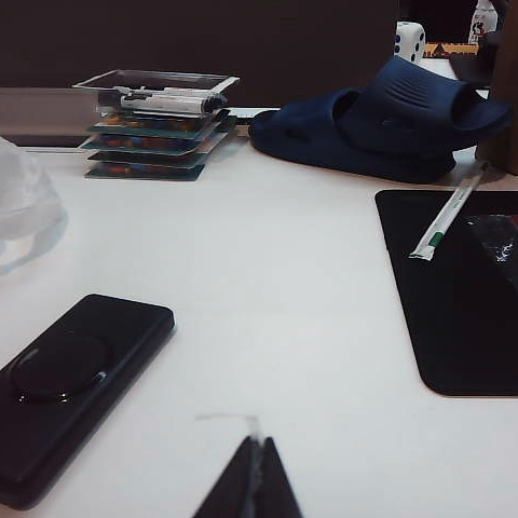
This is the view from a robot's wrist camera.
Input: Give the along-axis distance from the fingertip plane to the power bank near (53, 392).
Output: Approximately 12 cm
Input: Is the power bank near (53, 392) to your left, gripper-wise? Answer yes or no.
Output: Yes
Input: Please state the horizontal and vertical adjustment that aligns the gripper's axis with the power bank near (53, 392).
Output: Left: 13 cm and down: 12 cm
